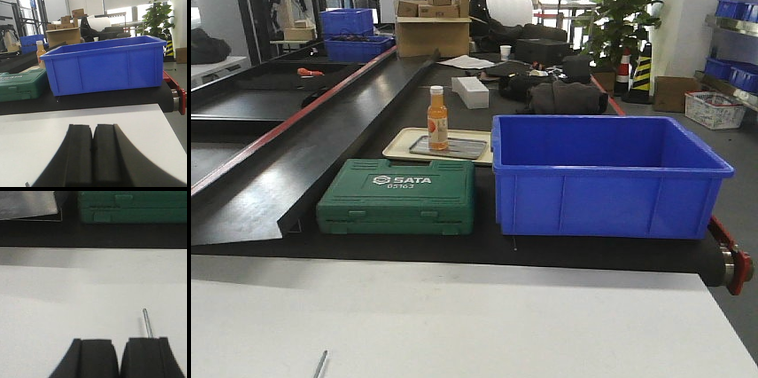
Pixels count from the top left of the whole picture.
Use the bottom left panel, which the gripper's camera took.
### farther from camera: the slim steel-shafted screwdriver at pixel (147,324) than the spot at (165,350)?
yes

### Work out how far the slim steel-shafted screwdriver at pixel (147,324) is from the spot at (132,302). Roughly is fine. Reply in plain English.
Best guess: 68 millimetres.

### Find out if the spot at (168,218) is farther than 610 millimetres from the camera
yes

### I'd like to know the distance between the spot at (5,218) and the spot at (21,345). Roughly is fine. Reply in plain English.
Just about 307 millimetres.

